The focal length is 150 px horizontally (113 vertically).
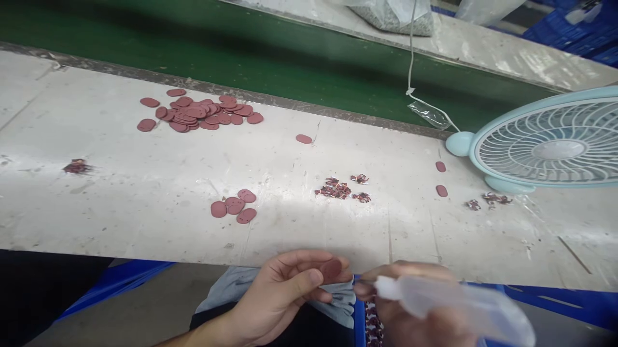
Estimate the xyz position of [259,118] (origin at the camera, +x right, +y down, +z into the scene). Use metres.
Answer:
(-0.094, -0.165, 0.318)

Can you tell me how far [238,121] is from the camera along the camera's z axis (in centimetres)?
31.0

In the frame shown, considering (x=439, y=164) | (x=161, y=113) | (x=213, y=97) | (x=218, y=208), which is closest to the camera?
(x=218, y=208)

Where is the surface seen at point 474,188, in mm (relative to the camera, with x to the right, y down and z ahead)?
(409, 35, 363)

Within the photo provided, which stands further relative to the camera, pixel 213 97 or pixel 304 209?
pixel 213 97

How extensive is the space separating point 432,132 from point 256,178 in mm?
463

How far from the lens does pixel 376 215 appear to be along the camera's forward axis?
29.7cm

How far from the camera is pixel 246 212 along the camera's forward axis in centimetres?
25.7

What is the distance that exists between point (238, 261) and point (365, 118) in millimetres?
462

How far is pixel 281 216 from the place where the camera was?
267 millimetres

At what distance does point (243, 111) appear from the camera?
312 mm

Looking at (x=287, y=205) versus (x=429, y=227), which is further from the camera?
(x=429, y=227)

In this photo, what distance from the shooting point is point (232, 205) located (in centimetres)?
25.3

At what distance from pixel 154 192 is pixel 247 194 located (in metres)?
0.15

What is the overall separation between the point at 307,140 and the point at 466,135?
0.36m

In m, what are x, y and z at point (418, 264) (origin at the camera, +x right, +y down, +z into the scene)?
(0.108, 0.110, 0.144)

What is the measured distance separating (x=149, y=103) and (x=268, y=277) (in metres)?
0.45

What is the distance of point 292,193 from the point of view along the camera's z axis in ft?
0.92

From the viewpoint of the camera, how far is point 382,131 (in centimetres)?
36.6

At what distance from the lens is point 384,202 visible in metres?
0.31

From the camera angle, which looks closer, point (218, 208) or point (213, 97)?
point (218, 208)

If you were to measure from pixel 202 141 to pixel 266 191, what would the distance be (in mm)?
175

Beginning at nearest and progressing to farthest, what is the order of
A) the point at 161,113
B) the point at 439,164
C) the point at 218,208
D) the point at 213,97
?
the point at 218,208 < the point at 161,113 < the point at 213,97 < the point at 439,164
